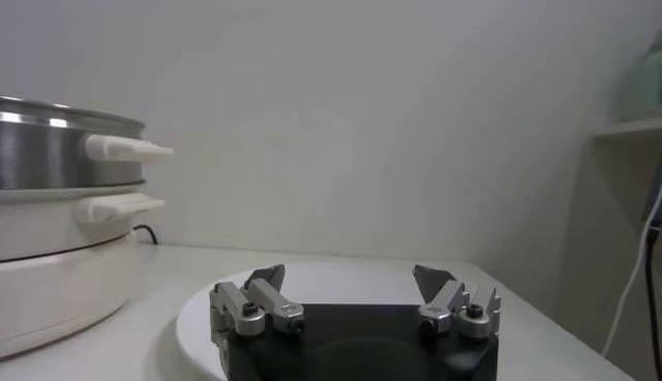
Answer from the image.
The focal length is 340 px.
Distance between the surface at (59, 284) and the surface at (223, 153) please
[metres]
The surface at (59, 284) and the surface at (223, 153) are 0.415 m apart.
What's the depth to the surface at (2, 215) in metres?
The camera is separated from the surface at (2, 215) by 0.272 m.
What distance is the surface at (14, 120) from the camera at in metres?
Seen from the camera, the surface at (14, 120) lies at a depth of 0.272 m.
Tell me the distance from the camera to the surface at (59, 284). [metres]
The camera's distance to the surface at (59, 284) comes out to 0.310 m.
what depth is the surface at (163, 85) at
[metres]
The camera depth at the surface at (163, 85) is 0.675 m.
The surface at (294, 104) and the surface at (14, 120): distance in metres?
In the real scene, the surface at (294, 104) and the surface at (14, 120) are separated by 0.465 m, point to point.
